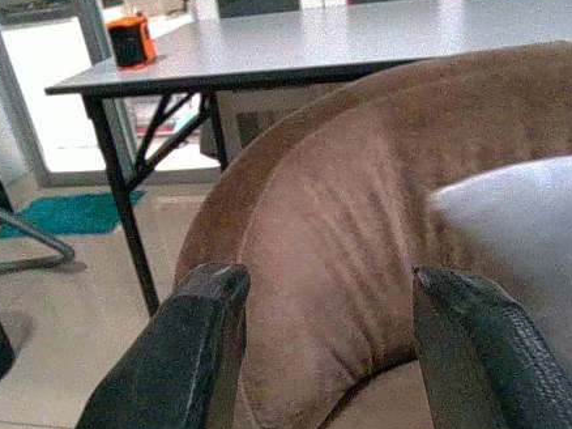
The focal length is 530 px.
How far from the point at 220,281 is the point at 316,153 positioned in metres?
0.552

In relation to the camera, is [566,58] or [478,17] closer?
[566,58]

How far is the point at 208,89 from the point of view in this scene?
0.880 metres

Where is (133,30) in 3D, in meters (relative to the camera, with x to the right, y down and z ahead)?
(-0.263, -0.318, 0.934)

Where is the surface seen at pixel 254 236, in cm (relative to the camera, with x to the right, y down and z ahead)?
(-3.3, 2.3, 56.2)

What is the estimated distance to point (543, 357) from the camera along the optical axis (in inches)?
2.52

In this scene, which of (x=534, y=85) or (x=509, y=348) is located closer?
(x=509, y=348)

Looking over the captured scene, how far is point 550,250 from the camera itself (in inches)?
12.48

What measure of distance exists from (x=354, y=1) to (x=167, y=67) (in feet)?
1.972

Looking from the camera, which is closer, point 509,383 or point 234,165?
point 509,383

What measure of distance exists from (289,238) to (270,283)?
0.179 feet

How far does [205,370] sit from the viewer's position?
0.209 ft

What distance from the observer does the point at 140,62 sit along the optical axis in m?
0.963

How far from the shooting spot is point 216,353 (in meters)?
0.067

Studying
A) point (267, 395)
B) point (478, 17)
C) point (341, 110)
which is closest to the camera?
point (267, 395)

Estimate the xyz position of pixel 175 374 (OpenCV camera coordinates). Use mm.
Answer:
(-13, 19, 63)

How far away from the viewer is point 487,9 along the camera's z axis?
3.285 feet

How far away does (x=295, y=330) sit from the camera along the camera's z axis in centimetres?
56.6

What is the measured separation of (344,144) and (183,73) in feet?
1.255

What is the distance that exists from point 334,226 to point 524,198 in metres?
0.296

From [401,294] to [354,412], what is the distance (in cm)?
15.2

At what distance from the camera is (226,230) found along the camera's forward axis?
56.9 cm

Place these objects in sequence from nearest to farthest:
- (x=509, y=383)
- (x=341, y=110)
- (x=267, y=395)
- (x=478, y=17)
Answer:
(x=509, y=383), (x=267, y=395), (x=341, y=110), (x=478, y=17)
